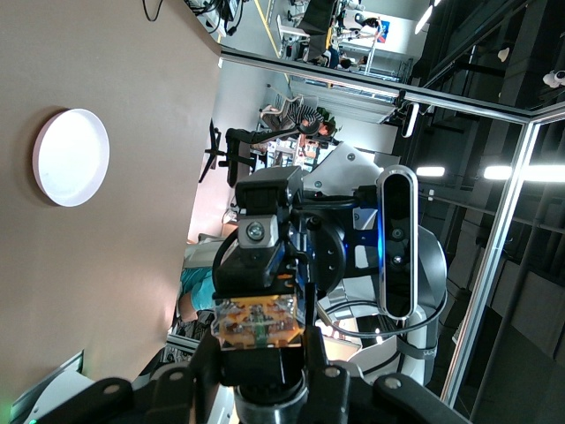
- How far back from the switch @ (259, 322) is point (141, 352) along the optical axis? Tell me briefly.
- Point (141, 352) is farther by 1073 mm.
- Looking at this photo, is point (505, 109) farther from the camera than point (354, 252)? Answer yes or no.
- yes
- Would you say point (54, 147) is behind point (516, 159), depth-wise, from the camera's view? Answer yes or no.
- no
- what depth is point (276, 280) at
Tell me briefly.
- Estimated at 152 mm.
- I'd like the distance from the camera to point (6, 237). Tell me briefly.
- 549 mm, roughly.
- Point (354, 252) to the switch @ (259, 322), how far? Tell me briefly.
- Estimated: 134 mm.
